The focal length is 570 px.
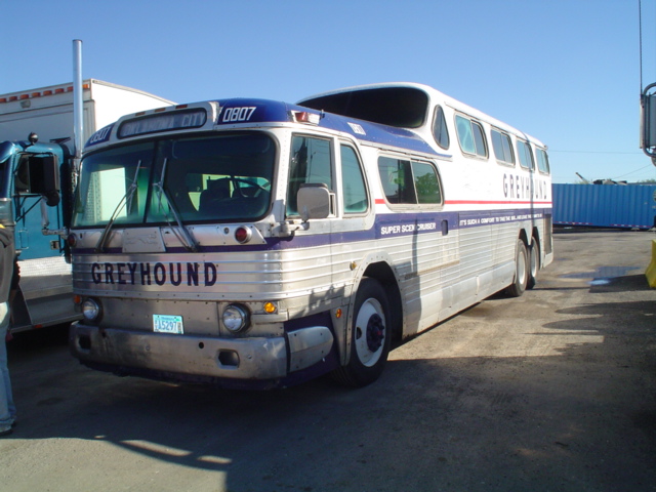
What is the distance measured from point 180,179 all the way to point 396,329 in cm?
299

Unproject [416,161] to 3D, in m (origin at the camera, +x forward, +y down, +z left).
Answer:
(7.12, -1.05, -1.10)

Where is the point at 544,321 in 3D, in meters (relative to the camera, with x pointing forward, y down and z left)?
(9.05, 1.19, -3.43)

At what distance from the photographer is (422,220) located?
7.13 metres

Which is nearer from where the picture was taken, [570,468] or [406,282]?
[570,468]

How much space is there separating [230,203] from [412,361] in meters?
3.34

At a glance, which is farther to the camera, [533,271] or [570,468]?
[533,271]

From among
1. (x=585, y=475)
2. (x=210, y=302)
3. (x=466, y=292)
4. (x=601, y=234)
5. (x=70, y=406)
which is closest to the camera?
(x=585, y=475)

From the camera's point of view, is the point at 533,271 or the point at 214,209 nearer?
the point at 214,209

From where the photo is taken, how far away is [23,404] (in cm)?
571

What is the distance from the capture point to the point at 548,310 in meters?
10.0

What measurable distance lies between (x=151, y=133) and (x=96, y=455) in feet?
9.01

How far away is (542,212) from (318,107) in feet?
24.5

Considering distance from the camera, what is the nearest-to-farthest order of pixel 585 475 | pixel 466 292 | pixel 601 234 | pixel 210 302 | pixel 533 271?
pixel 585 475, pixel 210 302, pixel 466 292, pixel 533 271, pixel 601 234

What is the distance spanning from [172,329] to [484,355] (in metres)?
4.00

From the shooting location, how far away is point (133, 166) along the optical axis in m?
5.24

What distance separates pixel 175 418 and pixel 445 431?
7.90 feet

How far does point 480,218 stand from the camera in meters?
9.17

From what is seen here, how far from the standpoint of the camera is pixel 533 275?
12492mm

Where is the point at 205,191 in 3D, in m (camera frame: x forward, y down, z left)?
(4.88, -0.47, 1.04)

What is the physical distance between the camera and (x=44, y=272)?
7484 millimetres

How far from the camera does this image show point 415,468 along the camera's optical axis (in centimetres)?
406

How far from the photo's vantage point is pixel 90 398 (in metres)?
5.84
